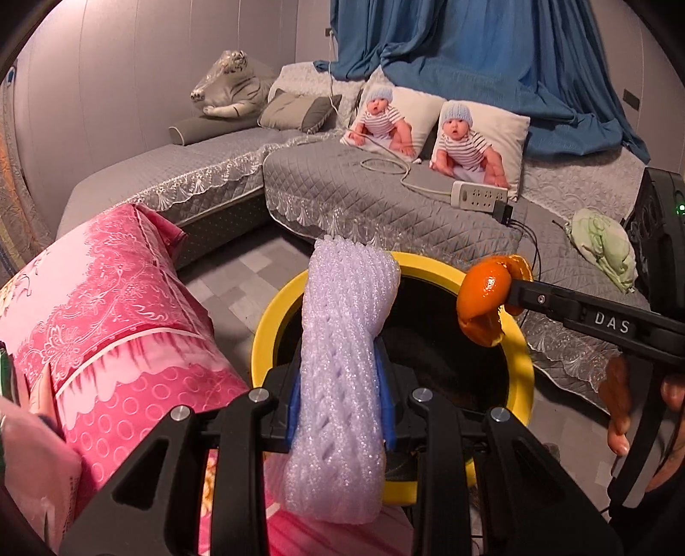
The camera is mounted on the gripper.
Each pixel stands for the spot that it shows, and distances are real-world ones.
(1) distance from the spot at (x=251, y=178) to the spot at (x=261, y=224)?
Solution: 11 inches
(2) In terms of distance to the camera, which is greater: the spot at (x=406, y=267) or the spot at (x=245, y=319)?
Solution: The spot at (x=245, y=319)
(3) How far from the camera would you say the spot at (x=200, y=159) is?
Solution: 37 inches
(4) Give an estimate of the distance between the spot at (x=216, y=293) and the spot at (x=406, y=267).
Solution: 35 inches
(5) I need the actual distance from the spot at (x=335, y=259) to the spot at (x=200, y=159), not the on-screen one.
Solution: 45 inches
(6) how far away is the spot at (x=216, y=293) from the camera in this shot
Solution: 39 inches
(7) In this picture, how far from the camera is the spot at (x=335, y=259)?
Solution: 6 inches
